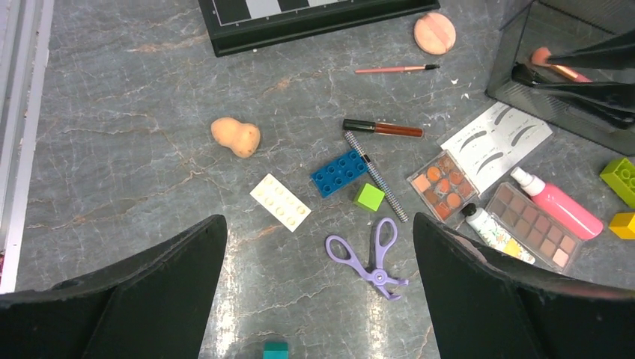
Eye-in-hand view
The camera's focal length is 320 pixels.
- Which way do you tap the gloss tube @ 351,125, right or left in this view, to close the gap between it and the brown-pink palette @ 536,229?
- Right.
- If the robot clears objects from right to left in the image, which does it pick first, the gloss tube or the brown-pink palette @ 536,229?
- The brown-pink palette.
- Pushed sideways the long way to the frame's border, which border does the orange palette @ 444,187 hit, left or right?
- Left.
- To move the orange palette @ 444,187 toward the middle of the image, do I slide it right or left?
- Left.
